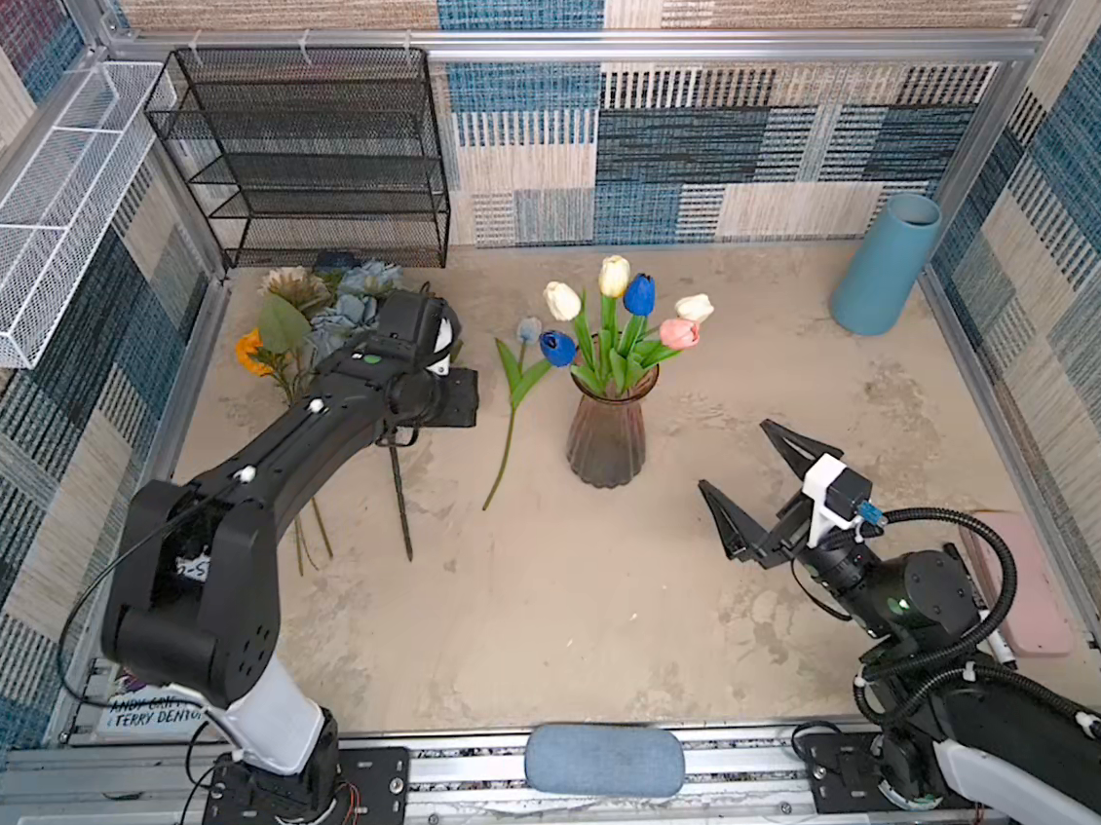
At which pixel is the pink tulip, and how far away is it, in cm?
(675, 334), 74.2 cm
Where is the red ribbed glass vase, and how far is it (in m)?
(605, 448), 0.926 m
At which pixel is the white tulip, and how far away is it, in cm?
(695, 307), 83.9 cm
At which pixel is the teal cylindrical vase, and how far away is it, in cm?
(882, 284), 106.7 cm
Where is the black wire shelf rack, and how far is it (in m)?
(282, 150), 1.120 m
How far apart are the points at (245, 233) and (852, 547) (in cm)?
95.2
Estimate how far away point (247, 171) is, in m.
1.127
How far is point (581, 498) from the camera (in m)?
0.948
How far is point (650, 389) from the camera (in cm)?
80.3
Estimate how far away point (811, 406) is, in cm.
105.2
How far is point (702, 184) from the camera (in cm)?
120.0
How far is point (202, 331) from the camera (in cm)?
119.6
